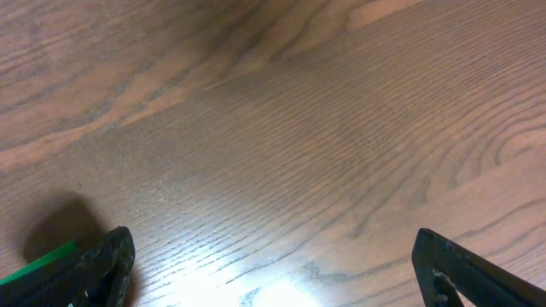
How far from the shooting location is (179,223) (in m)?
0.24

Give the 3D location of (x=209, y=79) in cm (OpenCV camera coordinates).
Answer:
(-5.3, -6.4, 24.2)

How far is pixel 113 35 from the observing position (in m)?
0.23

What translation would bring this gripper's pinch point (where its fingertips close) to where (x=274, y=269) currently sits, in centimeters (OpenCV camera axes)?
(0.4, 7.2, 15.7)

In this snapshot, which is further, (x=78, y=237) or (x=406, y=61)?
(x=406, y=61)

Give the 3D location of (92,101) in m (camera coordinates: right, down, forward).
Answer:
(-0.150, -0.043, 0.231)

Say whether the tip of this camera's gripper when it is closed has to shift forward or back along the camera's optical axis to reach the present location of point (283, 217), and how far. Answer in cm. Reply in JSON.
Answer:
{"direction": "forward", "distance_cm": 15.7}

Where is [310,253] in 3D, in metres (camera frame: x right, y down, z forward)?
(0.037, 0.094, 0.255)

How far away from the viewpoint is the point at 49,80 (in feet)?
0.75

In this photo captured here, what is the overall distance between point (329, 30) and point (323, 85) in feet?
0.17

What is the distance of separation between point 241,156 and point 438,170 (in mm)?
192

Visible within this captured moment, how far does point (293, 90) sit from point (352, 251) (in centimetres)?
16.0

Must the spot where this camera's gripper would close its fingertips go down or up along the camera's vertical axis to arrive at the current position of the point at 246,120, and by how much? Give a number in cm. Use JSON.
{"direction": "up", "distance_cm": 6.3}

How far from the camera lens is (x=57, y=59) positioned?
22.8cm

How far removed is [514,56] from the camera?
27.5cm

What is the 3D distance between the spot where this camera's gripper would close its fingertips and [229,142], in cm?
16.0

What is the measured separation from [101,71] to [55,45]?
4.2cm

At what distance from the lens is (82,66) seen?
0.23 meters

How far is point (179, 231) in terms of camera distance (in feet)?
0.79

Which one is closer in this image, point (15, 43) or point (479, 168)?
point (15, 43)

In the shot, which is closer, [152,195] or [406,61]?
[152,195]

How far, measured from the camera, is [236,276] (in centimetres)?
24.8

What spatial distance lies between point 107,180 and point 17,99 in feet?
0.32

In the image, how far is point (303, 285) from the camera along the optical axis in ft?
0.84

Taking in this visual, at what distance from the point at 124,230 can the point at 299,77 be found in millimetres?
201
